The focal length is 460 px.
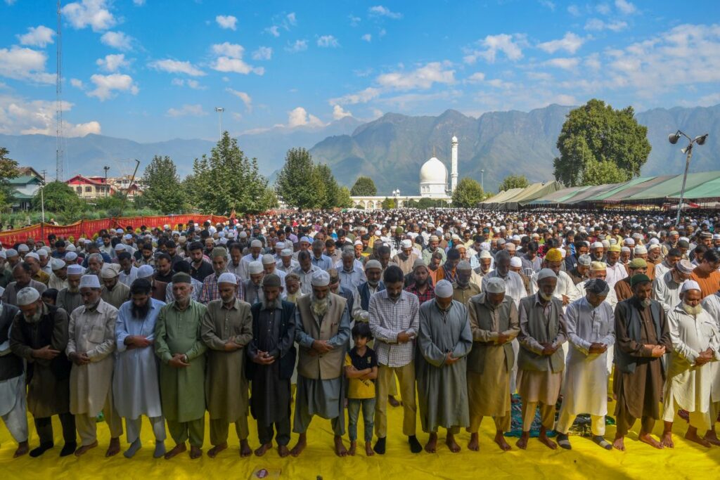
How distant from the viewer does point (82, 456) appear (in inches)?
168

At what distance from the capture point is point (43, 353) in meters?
4.04

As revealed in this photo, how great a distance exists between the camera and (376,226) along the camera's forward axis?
60.5 ft

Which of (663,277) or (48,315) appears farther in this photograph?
(663,277)

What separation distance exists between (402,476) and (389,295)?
1536 millimetres

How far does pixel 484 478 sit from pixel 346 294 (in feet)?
7.43

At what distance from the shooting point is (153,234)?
15.6 meters

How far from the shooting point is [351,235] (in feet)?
45.0

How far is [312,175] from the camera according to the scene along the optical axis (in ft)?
148

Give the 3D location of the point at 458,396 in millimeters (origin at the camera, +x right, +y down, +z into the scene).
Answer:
(885, 1415, 4176)

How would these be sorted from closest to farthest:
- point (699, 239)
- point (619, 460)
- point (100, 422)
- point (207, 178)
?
1. point (619, 460)
2. point (100, 422)
3. point (699, 239)
4. point (207, 178)

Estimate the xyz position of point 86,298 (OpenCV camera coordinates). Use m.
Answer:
(-2.48, 0.53, 4.18)

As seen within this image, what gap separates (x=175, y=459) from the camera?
165 inches

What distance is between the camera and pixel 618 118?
164 ft

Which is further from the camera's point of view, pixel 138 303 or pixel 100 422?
pixel 100 422

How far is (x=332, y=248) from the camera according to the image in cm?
776

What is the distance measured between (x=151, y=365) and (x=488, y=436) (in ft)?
10.8

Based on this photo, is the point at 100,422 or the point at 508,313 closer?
the point at 508,313

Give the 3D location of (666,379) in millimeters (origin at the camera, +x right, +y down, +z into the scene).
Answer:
(2992, 1364, 4512)

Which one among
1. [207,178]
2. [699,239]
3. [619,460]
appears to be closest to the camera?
[619,460]

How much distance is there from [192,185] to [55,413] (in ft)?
182

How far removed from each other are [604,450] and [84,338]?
4822mm

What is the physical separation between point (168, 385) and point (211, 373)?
383 millimetres
